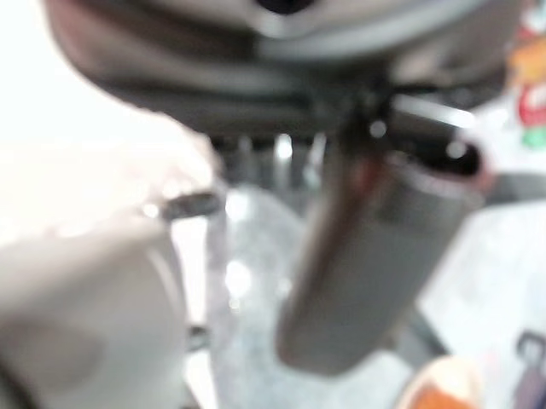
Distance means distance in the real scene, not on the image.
Input: Measure the spot at <12, 343> to the spot at <52, 374>, straight line.
Output: 19 millimetres
Input: Find the distance between the spot at <404, 95> and the spot at <201, 72>.
Output: 41 millimetres
Input: Which of these two is further from the camera: the spot at <34, 382>, the spot at <404, 95>?
Output: The spot at <34, 382>
Input: Is the spot at <52, 374> less than 70 millimetres away from where the picture was taken? True or false?
Output: False
Input: Relative to the camera, is the spot at <44, 369> nearer than the spot at <201, 72>? True or false?
Output: False
